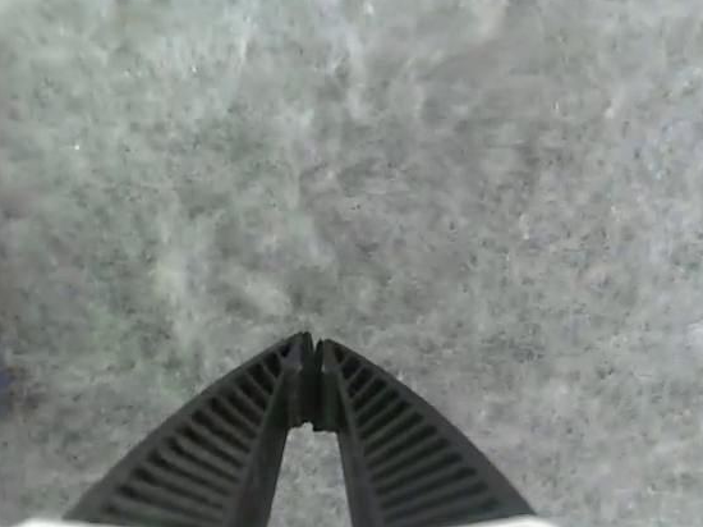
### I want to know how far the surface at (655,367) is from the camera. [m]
0.159 m from the camera.

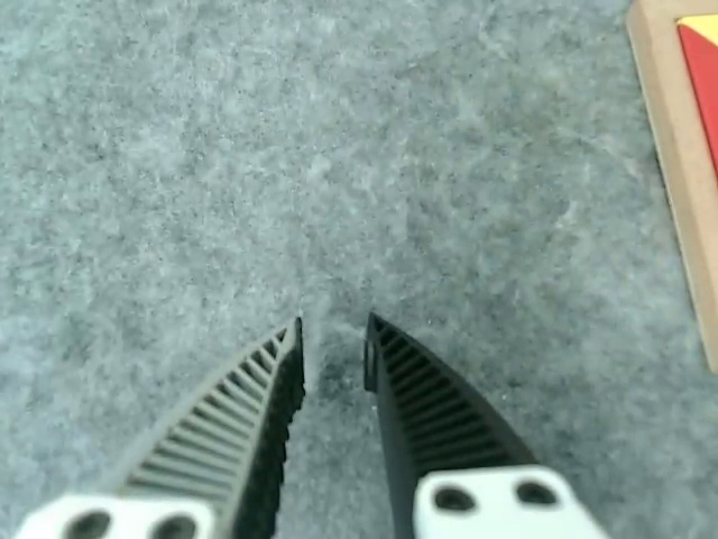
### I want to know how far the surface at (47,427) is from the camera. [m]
0.135 m from the camera.

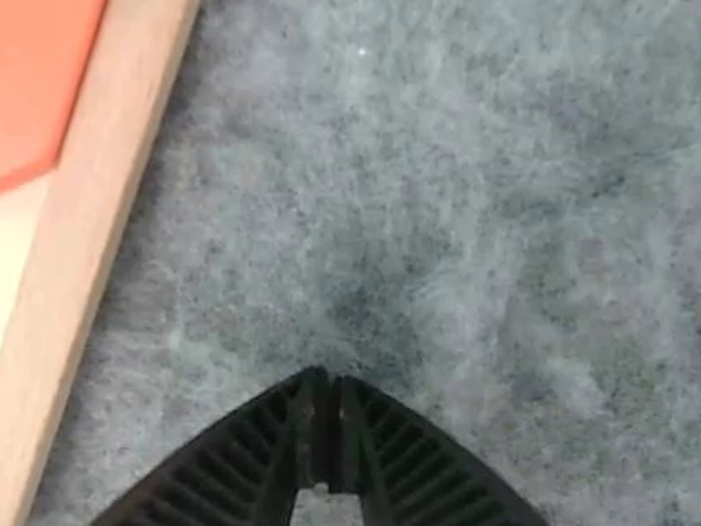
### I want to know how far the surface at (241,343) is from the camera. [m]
0.122 m from the camera.

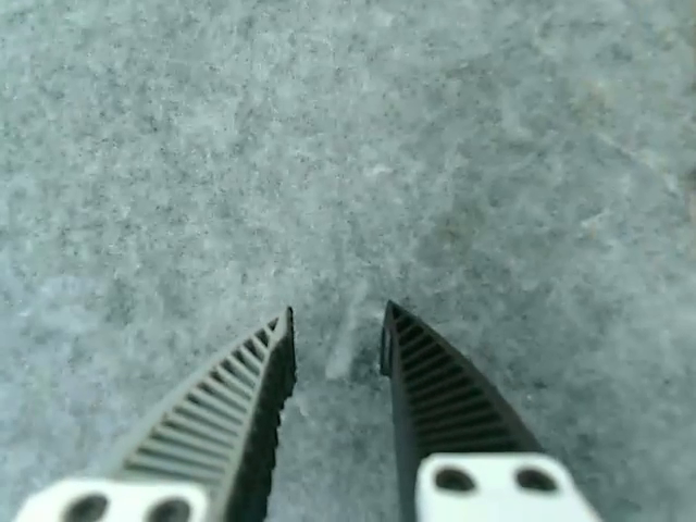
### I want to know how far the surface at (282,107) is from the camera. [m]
0.152 m from the camera.

